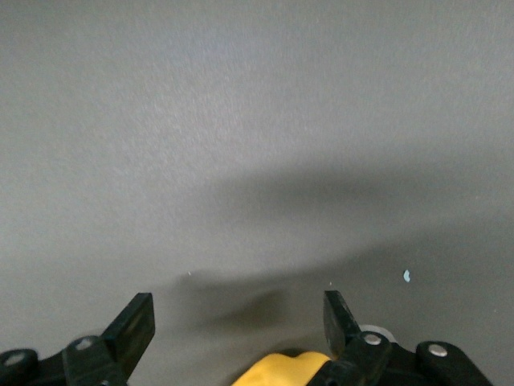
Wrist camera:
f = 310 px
how far do my fingers have to go to hit the potato at pixel [285, 371], each way
Give it in inches.
=> Right: 1.0 inches / down: 1.2 inches / back: 0.1 inches
